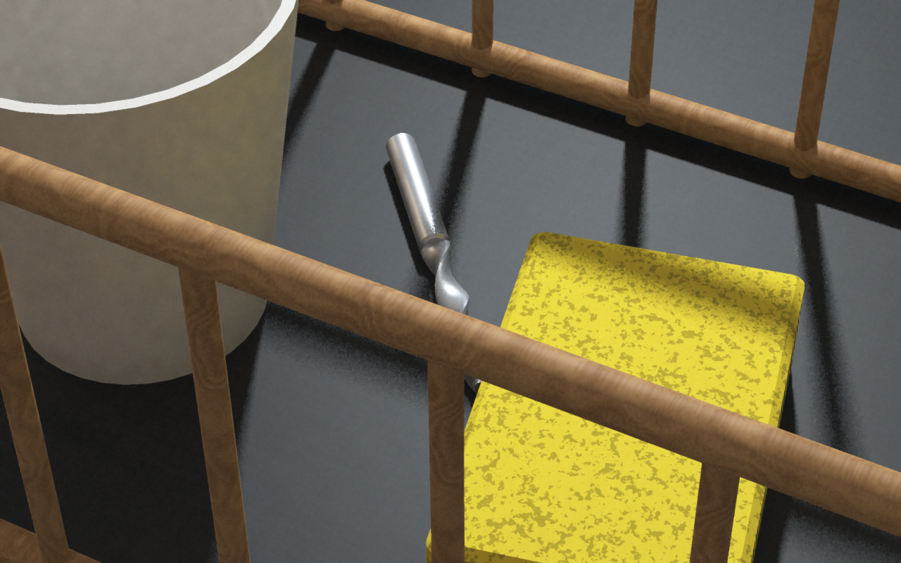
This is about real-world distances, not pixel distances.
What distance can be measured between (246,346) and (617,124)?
5.12 inches

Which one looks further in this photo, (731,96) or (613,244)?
(731,96)

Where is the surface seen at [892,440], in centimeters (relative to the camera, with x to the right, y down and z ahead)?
(10.5, 3.8, 47.0)

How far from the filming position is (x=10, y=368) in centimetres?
38.8

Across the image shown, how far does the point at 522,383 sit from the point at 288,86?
16.3cm

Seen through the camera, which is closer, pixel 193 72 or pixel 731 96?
pixel 193 72

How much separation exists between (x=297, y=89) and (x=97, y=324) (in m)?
0.127

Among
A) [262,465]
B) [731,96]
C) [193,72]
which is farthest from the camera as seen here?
[731,96]

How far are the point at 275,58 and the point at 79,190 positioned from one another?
0.327 ft

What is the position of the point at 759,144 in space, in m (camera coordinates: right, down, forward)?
(0.083, -0.037, 0.536)

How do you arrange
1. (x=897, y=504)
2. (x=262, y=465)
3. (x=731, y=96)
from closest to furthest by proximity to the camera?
(x=897, y=504) < (x=262, y=465) < (x=731, y=96)

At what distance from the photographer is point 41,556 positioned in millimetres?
431

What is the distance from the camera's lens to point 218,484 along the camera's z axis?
14.88 inches

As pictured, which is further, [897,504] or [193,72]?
[193,72]

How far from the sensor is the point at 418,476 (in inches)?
18.22

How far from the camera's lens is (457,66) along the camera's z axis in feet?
1.884

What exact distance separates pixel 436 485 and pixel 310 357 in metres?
0.151

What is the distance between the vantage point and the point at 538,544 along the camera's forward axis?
1.344 ft

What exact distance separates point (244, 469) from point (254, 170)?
7.1cm

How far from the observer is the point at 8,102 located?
411 mm

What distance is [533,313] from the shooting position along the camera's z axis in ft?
1.503

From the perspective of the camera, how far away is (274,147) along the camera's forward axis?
457 millimetres

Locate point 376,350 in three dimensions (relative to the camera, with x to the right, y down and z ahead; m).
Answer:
(-0.018, 0.017, 0.492)
